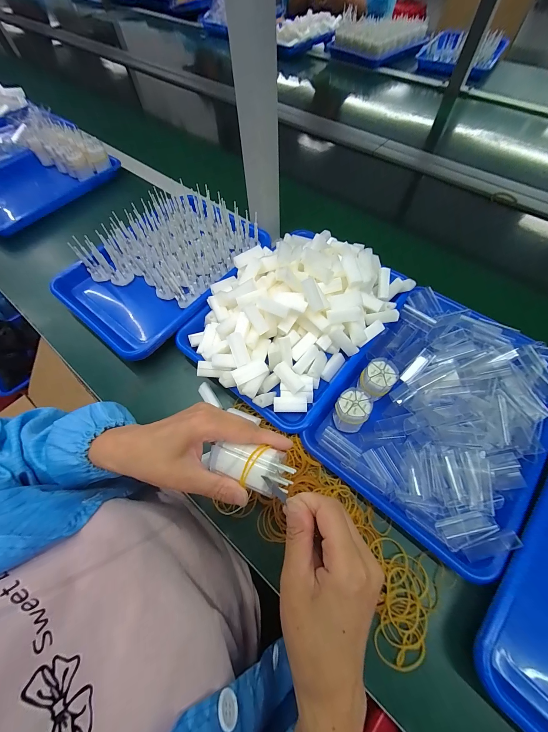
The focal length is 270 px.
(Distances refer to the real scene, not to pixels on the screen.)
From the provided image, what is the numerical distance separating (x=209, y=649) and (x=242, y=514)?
4.81 inches

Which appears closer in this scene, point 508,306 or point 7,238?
point 7,238

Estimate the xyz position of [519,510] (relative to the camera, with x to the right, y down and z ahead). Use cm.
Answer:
(26.6, 15.6, 29.2)

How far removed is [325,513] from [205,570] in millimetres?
204

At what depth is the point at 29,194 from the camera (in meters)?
0.710

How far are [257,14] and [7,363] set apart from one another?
90.5 cm

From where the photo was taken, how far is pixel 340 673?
0.163 meters

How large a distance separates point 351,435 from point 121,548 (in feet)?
0.895

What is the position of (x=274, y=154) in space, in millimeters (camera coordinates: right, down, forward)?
(0, -324, 415)

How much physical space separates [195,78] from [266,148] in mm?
941

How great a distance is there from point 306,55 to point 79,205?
1.099 metres

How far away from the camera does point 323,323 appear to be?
377 mm

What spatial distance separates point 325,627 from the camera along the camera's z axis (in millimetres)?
165

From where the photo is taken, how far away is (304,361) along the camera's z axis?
15.11 inches

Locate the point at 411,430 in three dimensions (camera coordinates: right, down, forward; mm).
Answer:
(177, 82, 346)

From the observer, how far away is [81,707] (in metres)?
0.150

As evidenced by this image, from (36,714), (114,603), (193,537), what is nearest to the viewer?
(36,714)

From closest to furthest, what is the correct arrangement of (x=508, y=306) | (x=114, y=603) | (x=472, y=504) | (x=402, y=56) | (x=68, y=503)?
(x=114, y=603)
(x=68, y=503)
(x=472, y=504)
(x=508, y=306)
(x=402, y=56)

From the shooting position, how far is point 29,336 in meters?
0.740

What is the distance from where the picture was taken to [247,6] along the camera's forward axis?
0.301 metres

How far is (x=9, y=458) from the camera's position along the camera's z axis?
271 mm

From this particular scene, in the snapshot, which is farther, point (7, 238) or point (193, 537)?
point (7, 238)

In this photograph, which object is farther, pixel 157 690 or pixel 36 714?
pixel 157 690
